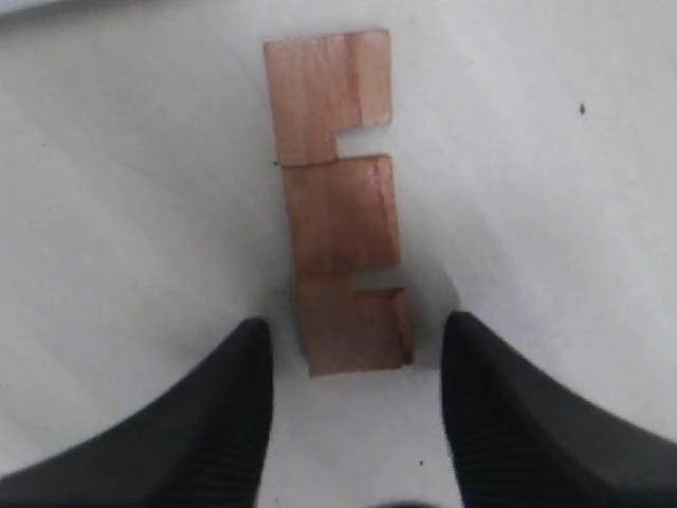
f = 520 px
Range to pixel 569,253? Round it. approximately 0.13 m
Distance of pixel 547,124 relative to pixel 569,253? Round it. approximately 0.03 m
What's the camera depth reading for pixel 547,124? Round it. approximately 0.12 m
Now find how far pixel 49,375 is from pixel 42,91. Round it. approximately 0.07 m
